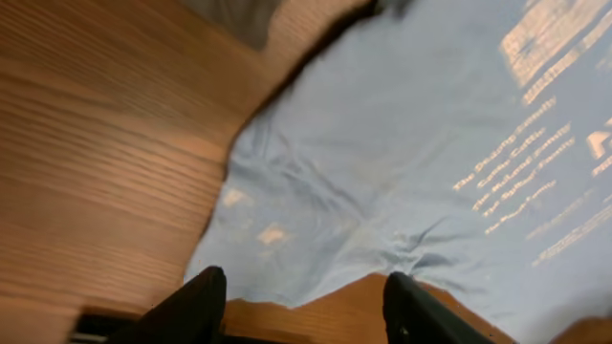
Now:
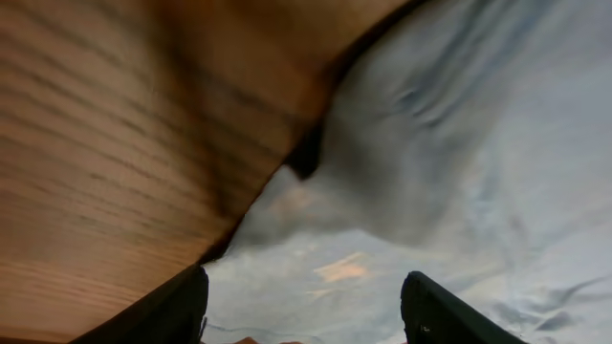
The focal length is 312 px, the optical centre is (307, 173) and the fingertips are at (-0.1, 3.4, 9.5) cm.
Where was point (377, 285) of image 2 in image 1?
[295, 244]
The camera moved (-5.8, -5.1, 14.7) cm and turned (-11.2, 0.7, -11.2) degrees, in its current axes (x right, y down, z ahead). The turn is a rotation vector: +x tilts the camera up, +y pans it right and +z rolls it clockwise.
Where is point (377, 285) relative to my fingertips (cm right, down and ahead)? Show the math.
Match in image 1: (295, 244)
Lens distortion: small
Corrected for the turn = (295, 244) rotated by (11.2, -0.7, 11.2) degrees = (284, 178)
Parallax in y = 178 - 285 = -107 px
Pixels from centre = 178 - 173 = 5 px
Depth = (focal length * move down - pixels from centre * move ahead) / parallax = (312 * (-5.1) - 5 * 14.7) / (-107) = (-1591.2 - 73.5) / (-107) = -1664.7 / (-107) = 15.6 cm
Right of the camera = (x - centre x) * depth / focal length = (377 - 307) * 15.6 / 312 = 3.5 cm
Down from the camera = (y - centre y) * depth / focal length = (285 - 173) * 15.6 / 312 = 5.6 cm
Offset = (right, down, depth) - fingertips = (3.5, 5.6, 15.6) - (-0.1, 3.4, 9.5) = (3.6, 2.2, 6.1) cm
Between the fingers? no
